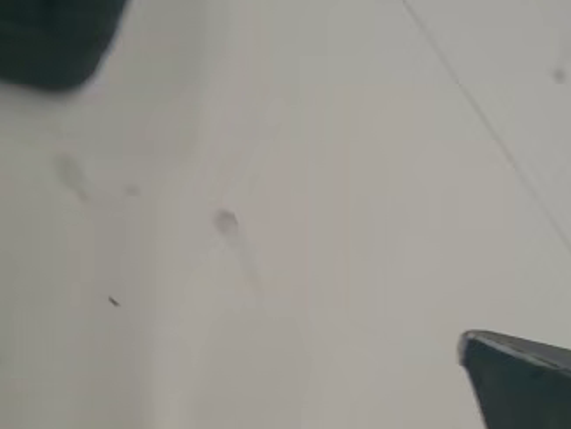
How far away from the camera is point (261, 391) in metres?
0.195

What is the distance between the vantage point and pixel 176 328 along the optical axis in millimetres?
194

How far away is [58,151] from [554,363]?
0.160 metres

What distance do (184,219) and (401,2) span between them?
0.170m

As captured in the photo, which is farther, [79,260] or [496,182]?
[496,182]

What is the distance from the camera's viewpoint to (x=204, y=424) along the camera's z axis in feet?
0.600

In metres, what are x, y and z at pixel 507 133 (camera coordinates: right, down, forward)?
(0.093, -0.034, 0.318)

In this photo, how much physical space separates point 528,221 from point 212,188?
13.8 cm

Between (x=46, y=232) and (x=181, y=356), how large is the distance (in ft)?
0.170

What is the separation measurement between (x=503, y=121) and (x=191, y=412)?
204 mm

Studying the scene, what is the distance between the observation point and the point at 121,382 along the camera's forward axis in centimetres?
17.8

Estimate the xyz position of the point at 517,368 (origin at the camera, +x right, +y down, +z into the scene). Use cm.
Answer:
(2.9, 1.9, 9.0)

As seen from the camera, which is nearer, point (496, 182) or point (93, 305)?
point (93, 305)

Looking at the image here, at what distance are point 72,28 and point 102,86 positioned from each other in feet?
0.119

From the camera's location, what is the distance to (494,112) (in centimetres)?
32.2

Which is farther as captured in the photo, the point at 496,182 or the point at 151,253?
the point at 496,182

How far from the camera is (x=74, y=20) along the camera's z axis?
0.608ft

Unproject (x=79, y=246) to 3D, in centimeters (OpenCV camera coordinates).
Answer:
(-5.9, 0.9, 19.1)

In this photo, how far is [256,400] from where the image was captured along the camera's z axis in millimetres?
194

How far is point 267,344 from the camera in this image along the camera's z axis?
0.671 feet

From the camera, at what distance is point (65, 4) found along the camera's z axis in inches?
7.13
